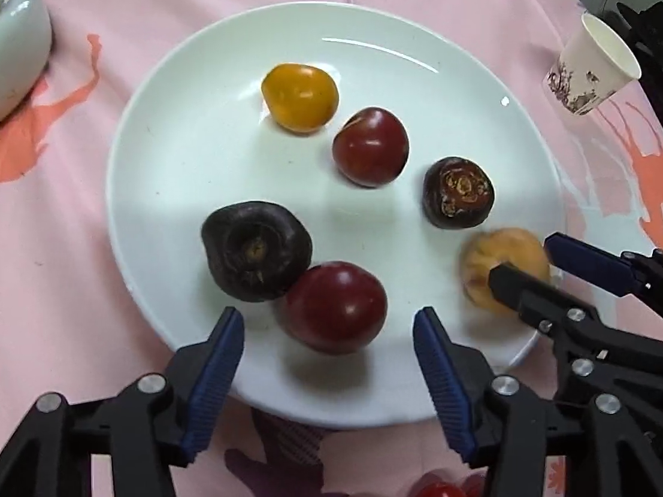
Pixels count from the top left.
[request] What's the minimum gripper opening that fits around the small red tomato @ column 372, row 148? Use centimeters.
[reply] ~4.0cm
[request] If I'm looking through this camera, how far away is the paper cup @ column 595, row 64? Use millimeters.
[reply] ~219mm
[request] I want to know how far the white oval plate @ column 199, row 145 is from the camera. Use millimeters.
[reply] ~191mm
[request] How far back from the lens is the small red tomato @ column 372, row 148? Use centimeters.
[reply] ~17.7cm
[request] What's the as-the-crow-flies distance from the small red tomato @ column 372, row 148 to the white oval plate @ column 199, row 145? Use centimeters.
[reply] ~9.4cm
